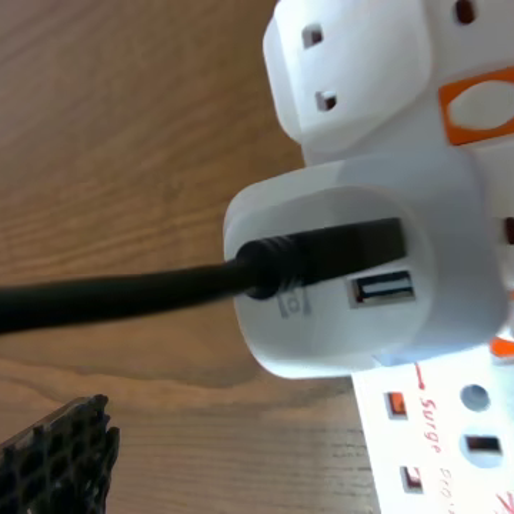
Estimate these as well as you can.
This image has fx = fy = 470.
(1) Along the line the hand is pointing, how far ahead of the fingertips does the white adapter @ column 411, row 311 lie in cm?
Solution: 0.8 cm in the pointing direction.
(2) Using the camera on my hand, how far up or down is the white adapter @ column 411, row 311 from where I point in cm?
Solution: Should be 2.2 cm up.
(3) Can you see if the white adapter @ column 411, row 311 is left of the fingertips? Reply YES or NO.
Solution: NO
